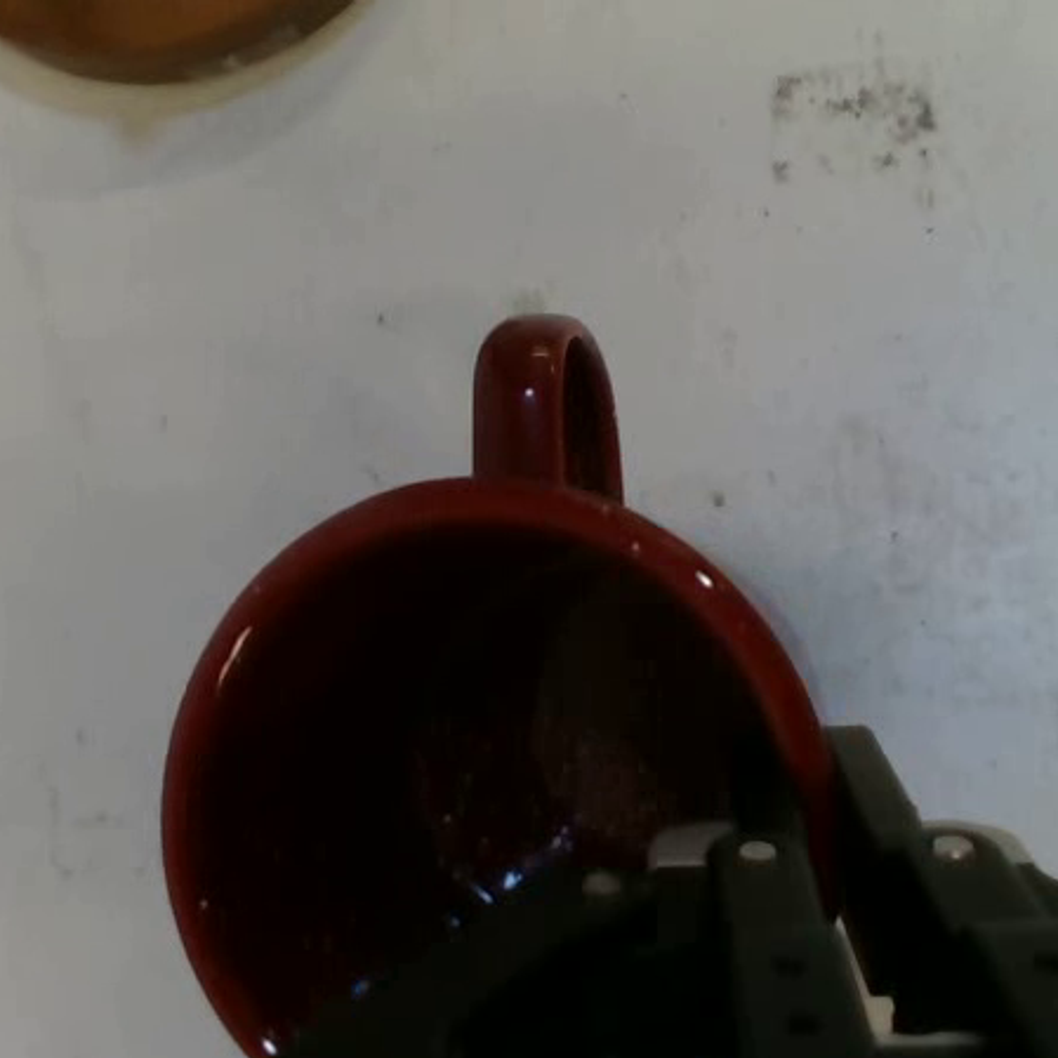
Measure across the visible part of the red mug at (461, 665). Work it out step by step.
True span ≈ 7.9 cm
Opposite edges: (169, 758), (726, 581)
Apparent span = √((726 − 169)² + (758 − 581)²) = 584 px
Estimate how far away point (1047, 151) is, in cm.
29.2
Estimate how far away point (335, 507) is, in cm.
31.3
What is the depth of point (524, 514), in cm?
17.8
